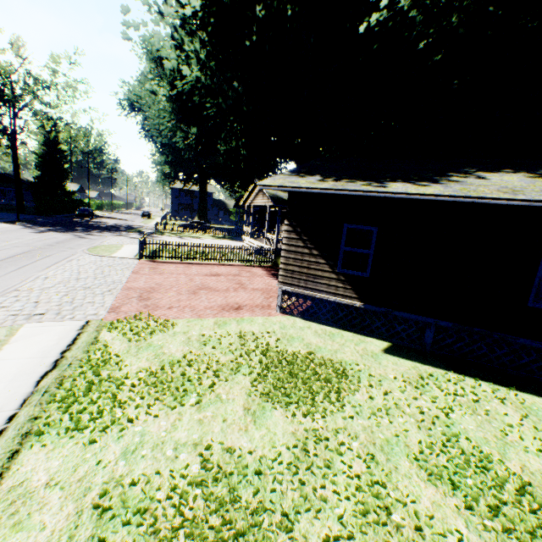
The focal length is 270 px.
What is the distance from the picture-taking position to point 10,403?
4.43m

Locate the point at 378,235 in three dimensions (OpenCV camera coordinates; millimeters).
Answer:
(3349, -1090, 8406)

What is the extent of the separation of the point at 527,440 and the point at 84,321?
10498 mm

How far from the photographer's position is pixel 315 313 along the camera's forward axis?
10.6m

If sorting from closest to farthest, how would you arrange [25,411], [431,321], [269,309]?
[25,411] < [431,321] < [269,309]

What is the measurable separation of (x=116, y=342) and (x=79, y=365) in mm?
1204

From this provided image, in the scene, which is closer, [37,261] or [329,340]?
[329,340]

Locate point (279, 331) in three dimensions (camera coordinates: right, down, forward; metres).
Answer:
(0.26, 1.93, 8.63)

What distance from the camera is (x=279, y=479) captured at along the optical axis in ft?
12.1

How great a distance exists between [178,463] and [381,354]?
6.03m

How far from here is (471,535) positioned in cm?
331

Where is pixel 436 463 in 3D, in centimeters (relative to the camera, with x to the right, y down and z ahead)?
(263, 305, 430)

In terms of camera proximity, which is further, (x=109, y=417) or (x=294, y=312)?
(x=294, y=312)

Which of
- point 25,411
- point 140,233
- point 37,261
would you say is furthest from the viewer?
point 140,233

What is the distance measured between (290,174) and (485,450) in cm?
877

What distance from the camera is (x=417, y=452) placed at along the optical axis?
4.47 m

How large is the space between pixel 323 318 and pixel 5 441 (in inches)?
319

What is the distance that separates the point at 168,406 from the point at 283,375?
8.11 feet

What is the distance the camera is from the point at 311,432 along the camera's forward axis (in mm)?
4660

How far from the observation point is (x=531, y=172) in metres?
8.25

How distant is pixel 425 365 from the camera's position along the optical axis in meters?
7.45

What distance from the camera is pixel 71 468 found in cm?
358

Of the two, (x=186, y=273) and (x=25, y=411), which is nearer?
(x=25, y=411)
